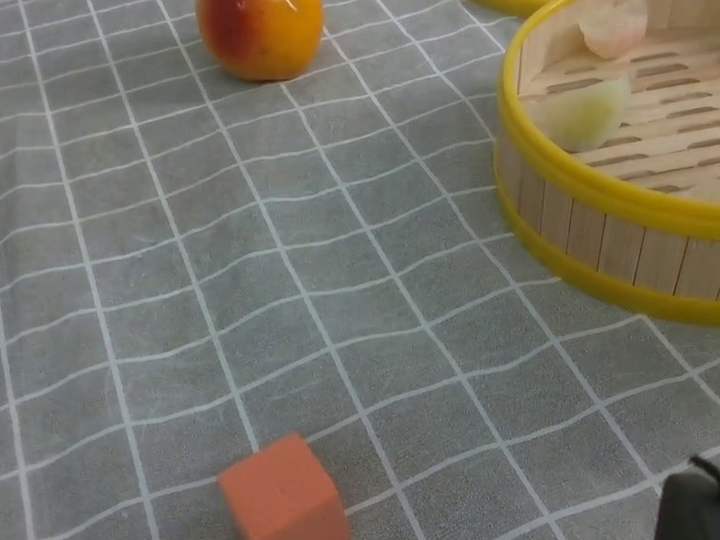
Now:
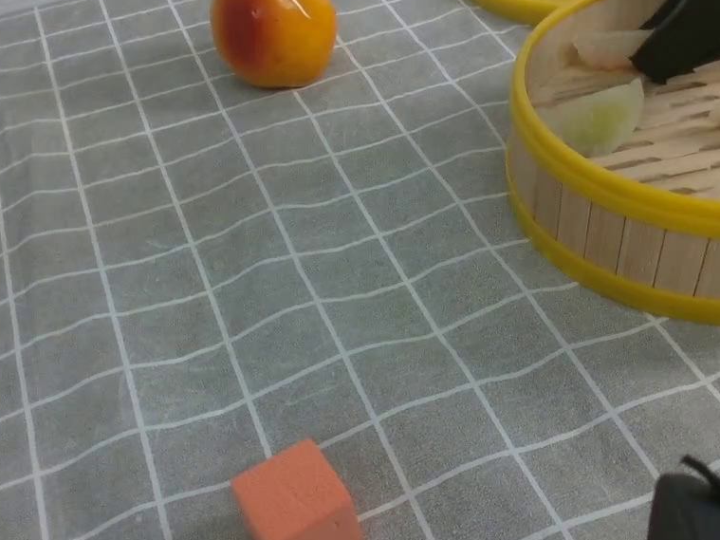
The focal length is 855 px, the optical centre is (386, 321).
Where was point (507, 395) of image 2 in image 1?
[495, 388]
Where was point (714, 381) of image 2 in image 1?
[701, 373]
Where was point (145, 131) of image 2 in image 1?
[131, 124]
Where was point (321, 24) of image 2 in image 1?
[307, 16]
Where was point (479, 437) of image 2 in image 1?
[467, 430]
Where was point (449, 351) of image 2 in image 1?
[437, 344]
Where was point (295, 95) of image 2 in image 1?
[282, 87]
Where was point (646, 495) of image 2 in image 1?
[634, 488]
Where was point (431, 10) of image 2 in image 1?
[419, 2]
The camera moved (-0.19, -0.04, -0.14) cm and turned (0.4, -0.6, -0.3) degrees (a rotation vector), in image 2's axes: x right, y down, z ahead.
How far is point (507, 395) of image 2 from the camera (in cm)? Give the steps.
Match in image 1: (495, 388)
Lens distortion: small
Corrected for the turn = (495, 388) rotated by (-0.4, 0.6, 0.3) degrees = (504, 395)
Disparity in x = 504 − 507 = -3 px, too small to triangulate
Depth ≈ 38.6 cm
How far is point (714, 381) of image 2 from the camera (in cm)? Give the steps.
Match in image 1: (701, 373)
Lens distortion: small
Corrected for the turn = (701, 373) rotated by (-0.4, 0.6, 0.3) degrees = (711, 381)
Disparity in x = 711 − 714 = -3 px, too small to triangulate
Depth ≈ 38.8 cm
